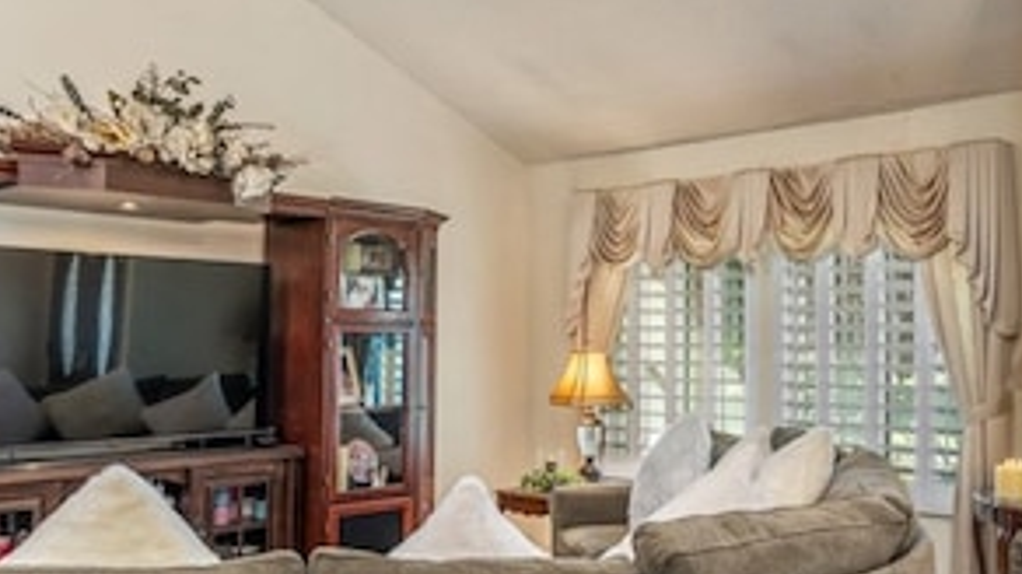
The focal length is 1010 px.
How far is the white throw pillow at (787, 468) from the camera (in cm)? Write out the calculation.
Edges: (749, 498), (837, 450)
Physical span ≈ 32.0 cm
Span in pixels = √((837 - 749)² + (498 - 450)²) = 100 px
Depth = focal length · physical span / span in pixels = 1010 · 32.0 / 100 = 323.2 cm
